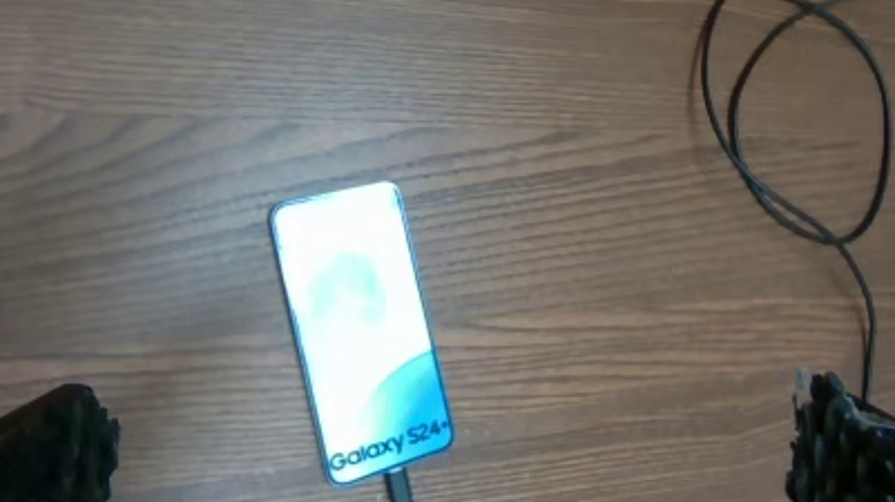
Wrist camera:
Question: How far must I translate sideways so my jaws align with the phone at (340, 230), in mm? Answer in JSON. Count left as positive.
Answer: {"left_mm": 68}

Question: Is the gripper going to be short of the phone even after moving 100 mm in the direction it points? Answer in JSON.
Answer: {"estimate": true}

